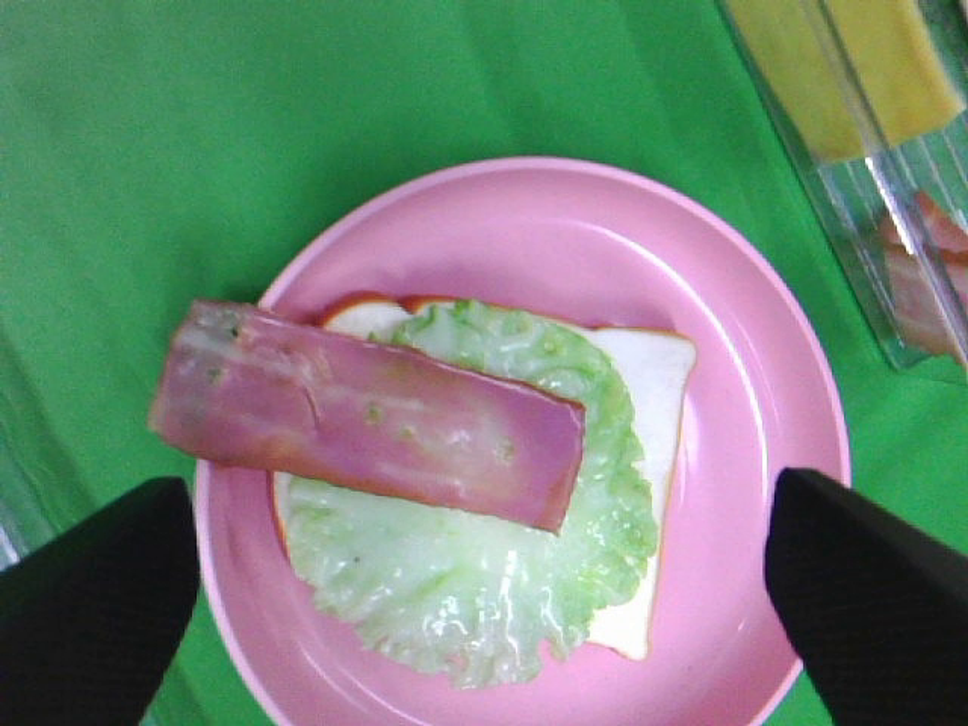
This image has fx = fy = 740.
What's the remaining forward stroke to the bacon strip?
9.5 centimetres
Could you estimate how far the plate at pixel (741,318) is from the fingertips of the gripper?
17.1 centimetres
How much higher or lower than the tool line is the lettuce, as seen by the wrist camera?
8.3 centimetres down
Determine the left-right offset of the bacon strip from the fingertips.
3.1 centimetres left
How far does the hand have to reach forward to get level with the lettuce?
8.8 centimetres
